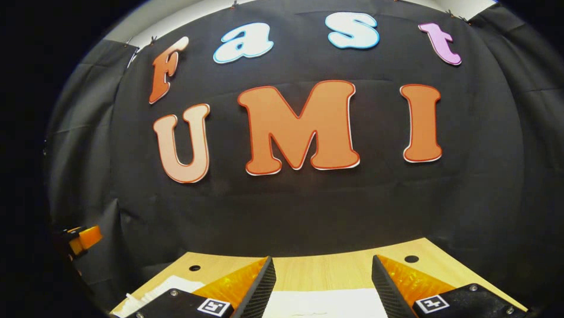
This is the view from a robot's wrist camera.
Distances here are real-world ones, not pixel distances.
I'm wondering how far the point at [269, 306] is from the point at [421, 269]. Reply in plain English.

The distance from the point at [421, 269] to the point at [269, 306] is 20 in.

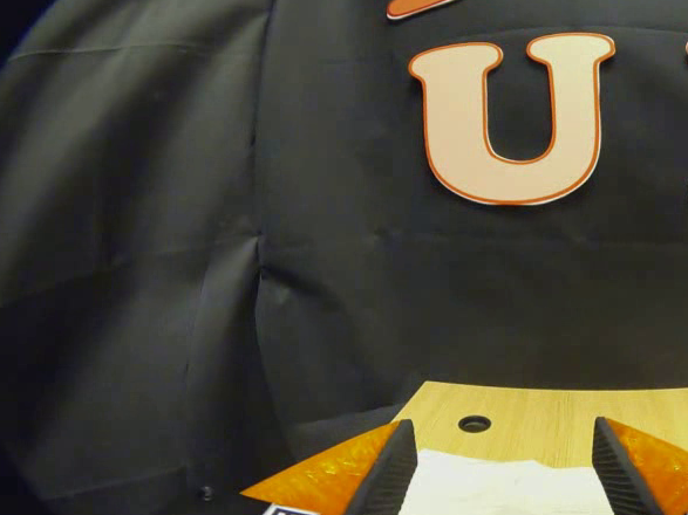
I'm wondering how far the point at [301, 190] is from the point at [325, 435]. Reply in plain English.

The distance from the point at [325, 435] to the point at [301, 190] is 23 in.

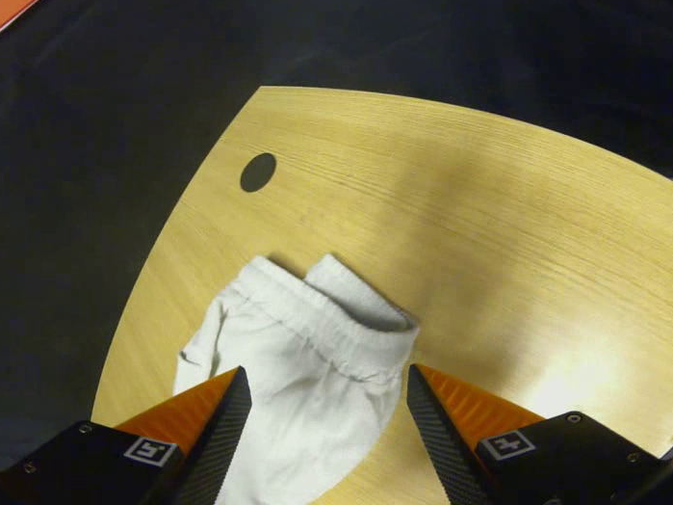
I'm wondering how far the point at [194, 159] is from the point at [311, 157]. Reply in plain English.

The distance from the point at [311, 157] to the point at [194, 159] is 11 in.

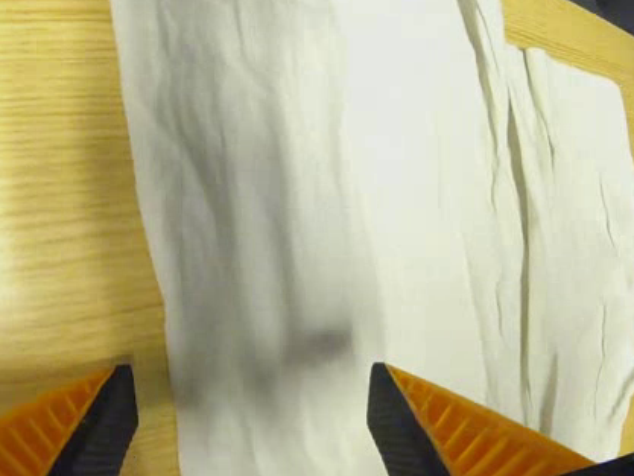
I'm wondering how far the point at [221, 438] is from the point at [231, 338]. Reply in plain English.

The distance from the point at [231, 338] to the point at [221, 438] is 2 in.

